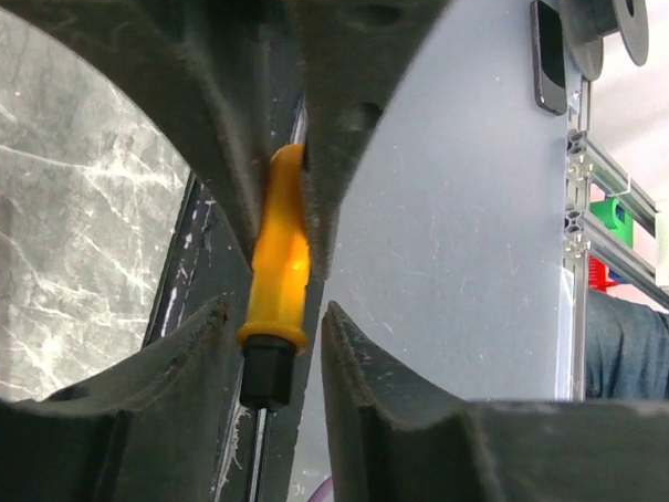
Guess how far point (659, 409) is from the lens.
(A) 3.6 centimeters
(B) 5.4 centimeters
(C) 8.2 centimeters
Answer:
A
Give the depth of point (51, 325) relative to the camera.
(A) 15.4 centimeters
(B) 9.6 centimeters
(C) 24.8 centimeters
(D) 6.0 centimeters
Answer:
C
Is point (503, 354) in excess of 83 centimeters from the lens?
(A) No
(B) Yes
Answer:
A
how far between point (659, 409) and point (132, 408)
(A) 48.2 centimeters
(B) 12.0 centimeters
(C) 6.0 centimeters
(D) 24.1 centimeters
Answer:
C
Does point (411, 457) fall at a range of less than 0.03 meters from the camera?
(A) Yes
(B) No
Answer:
B
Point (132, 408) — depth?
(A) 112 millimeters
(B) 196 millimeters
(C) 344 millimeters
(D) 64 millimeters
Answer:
D
